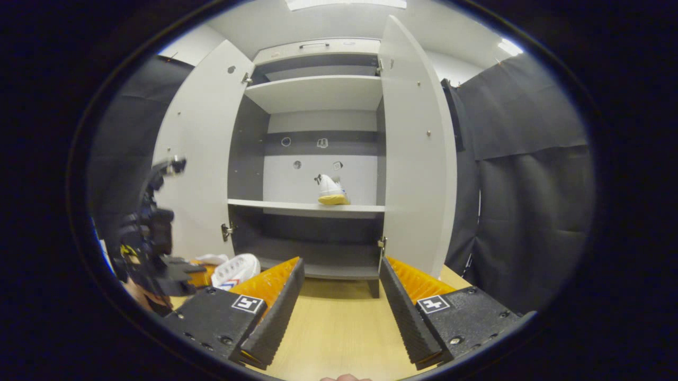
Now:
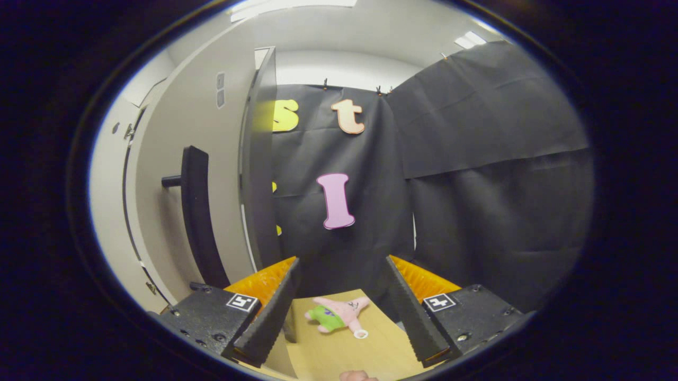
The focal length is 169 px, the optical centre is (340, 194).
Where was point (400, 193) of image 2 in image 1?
[472, 172]
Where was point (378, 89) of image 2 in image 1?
[448, 82]
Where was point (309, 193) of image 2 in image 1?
hidden
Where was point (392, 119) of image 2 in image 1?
[464, 109]
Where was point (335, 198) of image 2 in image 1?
hidden
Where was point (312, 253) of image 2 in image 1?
hidden
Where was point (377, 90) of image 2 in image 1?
[449, 83]
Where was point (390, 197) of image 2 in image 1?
[464, 174]
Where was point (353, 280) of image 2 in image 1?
hidden
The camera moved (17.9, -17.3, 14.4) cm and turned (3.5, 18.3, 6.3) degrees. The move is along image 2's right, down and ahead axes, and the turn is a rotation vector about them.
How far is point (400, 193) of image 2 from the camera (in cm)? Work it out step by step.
In image 1: (472, 172)
Lens distortion: too large to triangulate
Estimated depth ≈ 92.0 cm
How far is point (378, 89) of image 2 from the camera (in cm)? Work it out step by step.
In image 1: (448, 82)
Lens distortion: too large to triangulate
Estimated depth ≈ 98.3 cm
